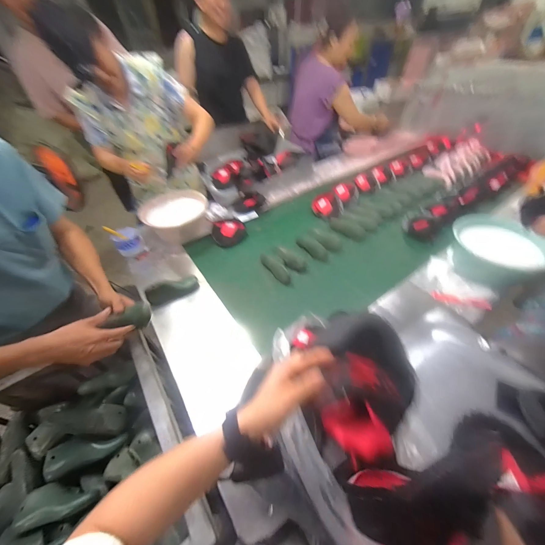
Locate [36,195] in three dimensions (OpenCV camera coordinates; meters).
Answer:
(-0.570, -0.187, 0.576)

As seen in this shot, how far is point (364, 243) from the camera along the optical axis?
112.3 centimetres

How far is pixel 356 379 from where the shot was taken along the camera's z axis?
0.32 meters

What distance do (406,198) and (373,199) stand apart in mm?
171

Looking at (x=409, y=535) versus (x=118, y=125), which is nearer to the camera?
(x=409, y=535)

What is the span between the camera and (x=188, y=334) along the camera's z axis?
937 mm

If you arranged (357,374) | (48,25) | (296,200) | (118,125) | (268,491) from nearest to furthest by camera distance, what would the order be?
(357,374), (268,491), (48,25), (118,125), (296,200)

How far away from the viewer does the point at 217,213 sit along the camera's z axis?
130.1cm

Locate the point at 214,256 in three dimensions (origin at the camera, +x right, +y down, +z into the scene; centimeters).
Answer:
(-26.5, -7.2, 109.5)

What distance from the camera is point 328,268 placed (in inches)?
41.22

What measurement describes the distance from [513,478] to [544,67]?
6.924 ft

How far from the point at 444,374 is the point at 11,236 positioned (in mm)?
1123

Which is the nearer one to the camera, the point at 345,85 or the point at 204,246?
the point at 204,246

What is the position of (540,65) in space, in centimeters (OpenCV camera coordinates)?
(155.7, -120.0, 138.6)

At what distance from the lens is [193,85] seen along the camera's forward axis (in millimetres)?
1632

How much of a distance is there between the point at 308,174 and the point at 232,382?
1.29 meters

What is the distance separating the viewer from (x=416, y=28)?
1818mm

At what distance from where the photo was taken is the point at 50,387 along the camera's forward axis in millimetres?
746

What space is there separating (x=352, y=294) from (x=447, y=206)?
0.76 meters

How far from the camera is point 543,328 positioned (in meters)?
0.66

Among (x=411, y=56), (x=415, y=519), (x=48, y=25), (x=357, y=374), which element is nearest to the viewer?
(x=415, y=519)

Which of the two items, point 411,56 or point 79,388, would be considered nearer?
point 79,388

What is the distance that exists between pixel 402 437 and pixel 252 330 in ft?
1.92
